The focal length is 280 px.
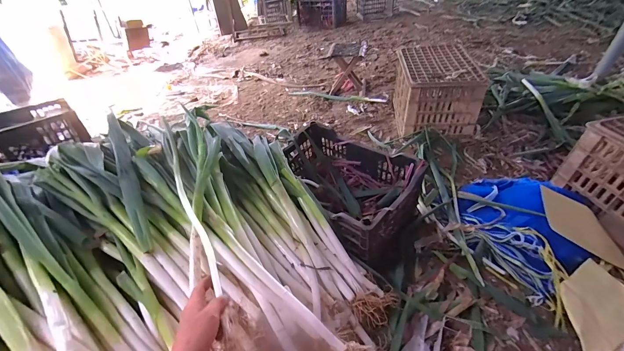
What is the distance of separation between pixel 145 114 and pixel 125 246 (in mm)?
1537

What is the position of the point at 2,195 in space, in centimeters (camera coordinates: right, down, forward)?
(-61.8, 4.0, 56.1)

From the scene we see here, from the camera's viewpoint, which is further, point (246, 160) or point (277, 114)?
point (277, 114)

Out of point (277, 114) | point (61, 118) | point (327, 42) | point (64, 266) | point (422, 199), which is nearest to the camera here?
point (64, 266)

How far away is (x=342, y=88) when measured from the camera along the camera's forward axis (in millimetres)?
1944

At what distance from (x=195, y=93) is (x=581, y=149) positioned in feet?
6.93

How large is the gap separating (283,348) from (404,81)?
1.20m

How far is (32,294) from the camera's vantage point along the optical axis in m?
0.51

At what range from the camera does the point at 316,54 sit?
236.5 cm

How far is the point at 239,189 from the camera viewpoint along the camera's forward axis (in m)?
0.81

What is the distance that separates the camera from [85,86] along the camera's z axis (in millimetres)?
2219

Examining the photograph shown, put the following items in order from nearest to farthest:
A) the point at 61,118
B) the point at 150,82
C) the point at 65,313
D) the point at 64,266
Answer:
1. the point at 65,313
2. the point at 64,266
3. the point at 61,118
4. the point at 150,82

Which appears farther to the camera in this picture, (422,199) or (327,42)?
(327,42)

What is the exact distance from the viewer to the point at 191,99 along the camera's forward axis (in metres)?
1.99

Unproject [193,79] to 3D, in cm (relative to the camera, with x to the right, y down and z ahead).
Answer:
(-95.0, -77.0, 225.5)

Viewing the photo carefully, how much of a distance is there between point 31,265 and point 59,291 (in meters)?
0.08

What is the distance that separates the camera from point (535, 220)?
2.752 feet

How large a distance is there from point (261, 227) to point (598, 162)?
1.05m

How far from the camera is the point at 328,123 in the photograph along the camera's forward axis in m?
1.57

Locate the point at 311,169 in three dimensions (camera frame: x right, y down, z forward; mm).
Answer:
(-2, -24, 1046)

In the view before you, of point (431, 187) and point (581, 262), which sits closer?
point (581, 262)

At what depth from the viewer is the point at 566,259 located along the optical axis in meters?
0.76

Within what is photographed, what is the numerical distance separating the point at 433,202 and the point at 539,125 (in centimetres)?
79.4
